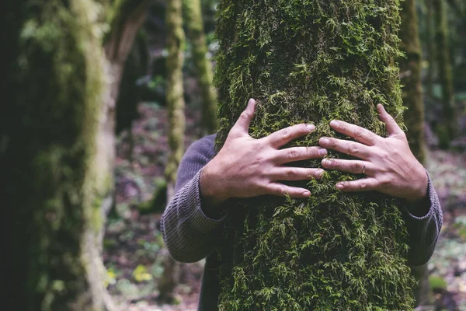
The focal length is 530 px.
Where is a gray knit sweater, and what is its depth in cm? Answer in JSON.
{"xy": [207, 230], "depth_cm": 79.0}
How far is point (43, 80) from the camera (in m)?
0.468
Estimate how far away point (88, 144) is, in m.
0.493
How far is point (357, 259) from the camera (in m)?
0.669
